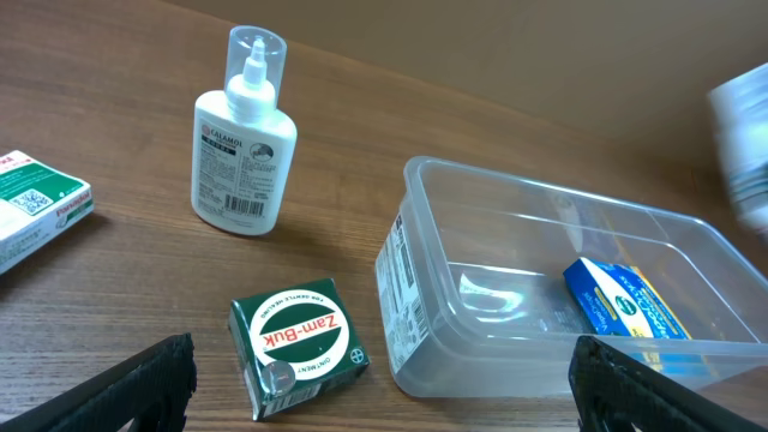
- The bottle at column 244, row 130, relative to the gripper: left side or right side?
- Left, judging by the image.
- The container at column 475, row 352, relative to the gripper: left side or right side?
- Right, judging by the image.
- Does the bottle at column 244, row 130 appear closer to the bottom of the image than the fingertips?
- No.
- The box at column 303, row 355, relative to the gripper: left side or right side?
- Left, judging by the image.
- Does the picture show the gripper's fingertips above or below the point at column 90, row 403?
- The gripper's fingertips appear above the point at column 90, row 403 in the picture.
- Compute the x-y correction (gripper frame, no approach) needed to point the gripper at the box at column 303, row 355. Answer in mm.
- To line the gripper up with the box at column 303, row 355 in its own frame, it should move 44 millimeters left and 88 millimeters down.
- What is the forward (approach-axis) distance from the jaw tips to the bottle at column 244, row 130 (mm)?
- It's 152 millimeters.
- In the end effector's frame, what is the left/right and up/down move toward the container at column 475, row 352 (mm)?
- It's 46 millimeters right and 74 millimeters down in the gripper's frame.
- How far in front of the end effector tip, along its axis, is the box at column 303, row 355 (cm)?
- 8.5 centimeters forward.
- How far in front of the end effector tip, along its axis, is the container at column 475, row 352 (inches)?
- Roughly 2.9 inches ahead of the tips.
